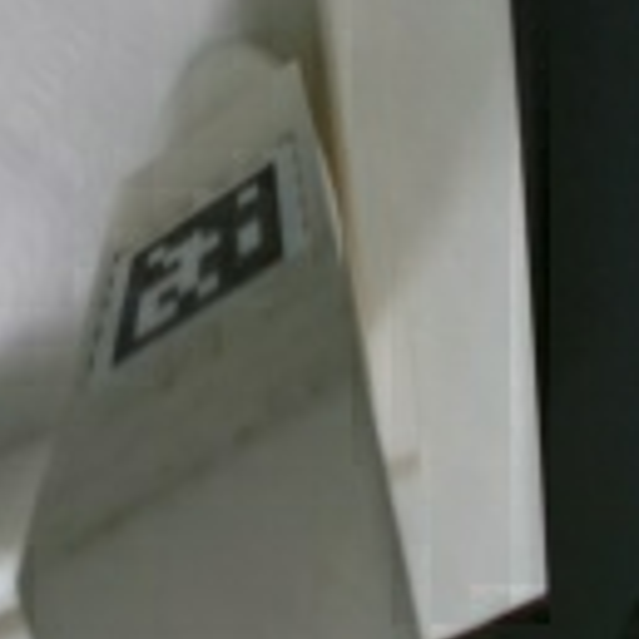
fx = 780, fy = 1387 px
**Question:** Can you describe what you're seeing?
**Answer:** I see a pale, flat-sided object with a black-and-white square marker on it, next to a whitish panel and a dark area on the right.

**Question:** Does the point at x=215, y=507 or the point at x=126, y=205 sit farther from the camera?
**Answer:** The point at x=126, y=205.

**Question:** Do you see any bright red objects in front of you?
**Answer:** No, none.

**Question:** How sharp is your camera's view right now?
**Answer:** The image is blurry and low in detail.

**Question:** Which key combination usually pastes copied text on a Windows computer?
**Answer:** Ctrl+V.

